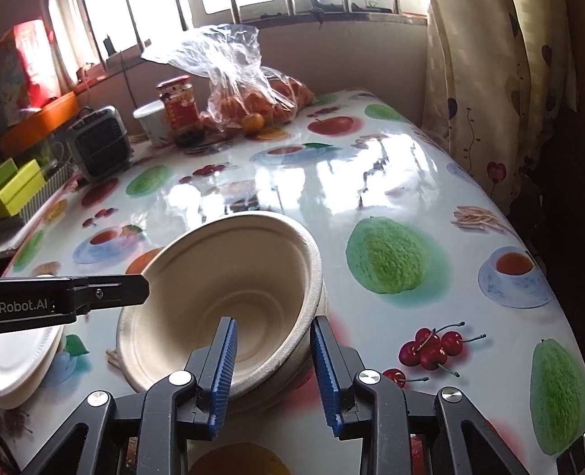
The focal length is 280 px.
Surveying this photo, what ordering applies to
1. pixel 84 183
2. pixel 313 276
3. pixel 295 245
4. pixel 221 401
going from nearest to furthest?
1. pixel 221 401
2. pixel 313 276
3. pixel 295 245
4. pixel 84 183

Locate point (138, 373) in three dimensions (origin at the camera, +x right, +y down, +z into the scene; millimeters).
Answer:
(-80, 71, 116)

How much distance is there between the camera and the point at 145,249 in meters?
0.278

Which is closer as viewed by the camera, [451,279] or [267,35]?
[451,279]

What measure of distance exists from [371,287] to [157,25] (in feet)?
2.711

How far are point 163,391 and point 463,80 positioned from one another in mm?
598

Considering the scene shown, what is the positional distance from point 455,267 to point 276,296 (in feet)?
0.502

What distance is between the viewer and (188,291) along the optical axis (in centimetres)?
18.2

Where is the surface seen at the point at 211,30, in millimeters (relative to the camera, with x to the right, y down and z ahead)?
(-151, -423, 431)

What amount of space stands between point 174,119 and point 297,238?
1.412 feet

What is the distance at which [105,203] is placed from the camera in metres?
0.379

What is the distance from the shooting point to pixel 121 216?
1.118 feet

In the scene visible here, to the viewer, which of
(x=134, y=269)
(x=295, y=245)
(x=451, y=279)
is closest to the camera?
(x=295, y=245)

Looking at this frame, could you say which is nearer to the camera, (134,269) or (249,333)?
(249,333)

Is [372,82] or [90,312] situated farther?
[372,82]

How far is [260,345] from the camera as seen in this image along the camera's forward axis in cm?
15.5

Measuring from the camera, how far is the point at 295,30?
1.822ft

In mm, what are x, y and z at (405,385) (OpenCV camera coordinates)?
(74, 92, 148)

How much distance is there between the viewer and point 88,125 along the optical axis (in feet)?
1.259

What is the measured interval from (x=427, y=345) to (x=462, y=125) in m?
0.462

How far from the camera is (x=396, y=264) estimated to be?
223 mm

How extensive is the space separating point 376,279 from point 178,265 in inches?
5.98

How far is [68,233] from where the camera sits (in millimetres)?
337
